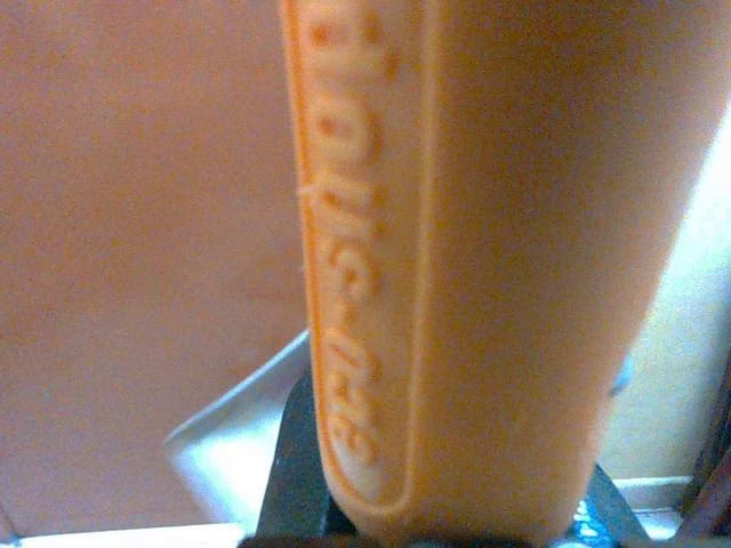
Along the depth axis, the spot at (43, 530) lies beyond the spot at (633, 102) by 30.4 inches.
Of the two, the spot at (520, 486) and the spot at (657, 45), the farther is the spot at (520, 486).
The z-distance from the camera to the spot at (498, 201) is 1.8 inches.
